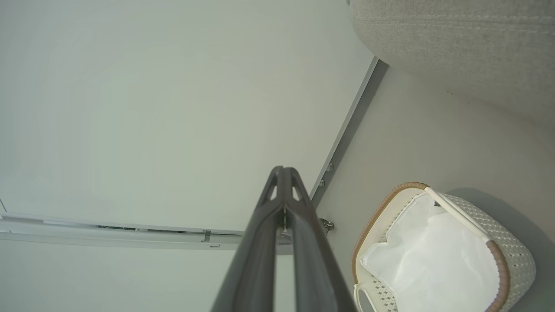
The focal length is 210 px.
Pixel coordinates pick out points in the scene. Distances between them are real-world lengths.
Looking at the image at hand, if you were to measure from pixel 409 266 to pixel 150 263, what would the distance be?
0.850 meters

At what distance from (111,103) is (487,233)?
0.911 meters

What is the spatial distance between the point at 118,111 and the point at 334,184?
0.840 meters

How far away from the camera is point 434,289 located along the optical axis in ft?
1.413

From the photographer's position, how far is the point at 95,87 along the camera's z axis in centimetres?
58.1

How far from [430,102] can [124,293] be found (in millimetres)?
1102

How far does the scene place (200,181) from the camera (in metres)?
0.845

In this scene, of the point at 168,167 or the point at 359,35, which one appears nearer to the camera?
the point at 359,35

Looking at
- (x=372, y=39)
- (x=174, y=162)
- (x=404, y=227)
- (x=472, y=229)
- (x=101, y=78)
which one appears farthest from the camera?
(x=174, y=162)

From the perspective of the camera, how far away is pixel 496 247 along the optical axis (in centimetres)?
26.2

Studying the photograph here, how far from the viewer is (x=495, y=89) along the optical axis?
7.74 inches

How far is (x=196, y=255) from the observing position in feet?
2.803

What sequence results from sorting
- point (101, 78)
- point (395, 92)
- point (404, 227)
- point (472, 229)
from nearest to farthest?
point (472, 229) → point (404, 227) → point (101, 78) → point (395, 92)

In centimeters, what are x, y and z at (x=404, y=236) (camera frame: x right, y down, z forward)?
(29.9, 15.4, 49.6)

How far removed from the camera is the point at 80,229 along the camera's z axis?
2.617 ft

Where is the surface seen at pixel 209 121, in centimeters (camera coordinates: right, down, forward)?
(-23.5, -17.3, 71.4)

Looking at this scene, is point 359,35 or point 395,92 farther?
point 395,92

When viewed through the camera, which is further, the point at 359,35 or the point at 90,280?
the point at 90,280

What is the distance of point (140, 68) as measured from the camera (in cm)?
58.6

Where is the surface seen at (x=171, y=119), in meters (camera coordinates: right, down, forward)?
(-0.352, -0.175, 0.686)

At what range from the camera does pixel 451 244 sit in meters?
0.411

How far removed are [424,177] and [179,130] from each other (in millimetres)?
752

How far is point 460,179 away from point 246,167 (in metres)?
0.659
